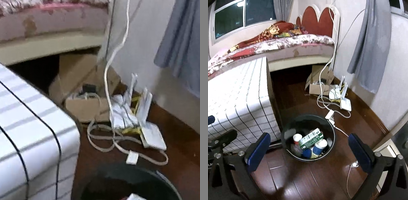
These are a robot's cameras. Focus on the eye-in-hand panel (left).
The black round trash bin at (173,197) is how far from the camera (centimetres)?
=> 43.8 cm
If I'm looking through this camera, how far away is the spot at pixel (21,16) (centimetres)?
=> 74.4 cm
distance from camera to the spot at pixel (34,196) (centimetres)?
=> 24.9 cm
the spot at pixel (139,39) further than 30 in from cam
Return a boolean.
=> true
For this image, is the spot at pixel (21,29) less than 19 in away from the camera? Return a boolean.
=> false
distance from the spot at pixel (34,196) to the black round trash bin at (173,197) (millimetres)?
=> 320 mm
